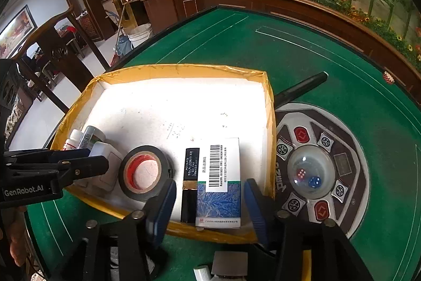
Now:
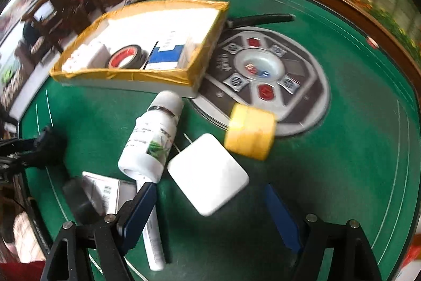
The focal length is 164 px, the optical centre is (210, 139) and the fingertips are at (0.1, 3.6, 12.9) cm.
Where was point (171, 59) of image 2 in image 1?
[230, 212]
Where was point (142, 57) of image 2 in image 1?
[170, 172]
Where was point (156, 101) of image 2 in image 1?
[222, 267]
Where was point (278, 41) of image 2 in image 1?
[323, 124]
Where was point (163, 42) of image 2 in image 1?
[207, 171]
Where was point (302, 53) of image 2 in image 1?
[346, 136]
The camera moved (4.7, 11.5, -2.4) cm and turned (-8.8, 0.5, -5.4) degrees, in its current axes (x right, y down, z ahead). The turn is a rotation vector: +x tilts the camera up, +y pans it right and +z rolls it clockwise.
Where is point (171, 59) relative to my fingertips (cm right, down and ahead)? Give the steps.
In image 1: (230, 212)
Lens distortion: too large to triangulate
Depth ≈ 14.3 cm
Right of the camera ≈ -3.8 cm
Down from the camera ≈ -7.8 cm
From the fingertips = (right, down, depth) − fingertips = (-3.8, -7.8, 14.3) − (0.1, 3.6, 12.9) = (-3.9, -11.4, 1.4) cm
Between the fingers? no
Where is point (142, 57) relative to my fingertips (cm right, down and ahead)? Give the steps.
In image 1: (170, 172)
Lens distortion: too large to triangulate
Depth ≈ 18.7 cm
Right of the camera ≈ -9.1 cm
Down from the camera ≈ -10.9 cm
From the fingertips = (right, down, depth) − fingertips = (-9.1, -10.9, 18.7) − (0.1, 3.6, 12.9) = (-9.2, -14.5, 5.8) cm
Between the fingers? no
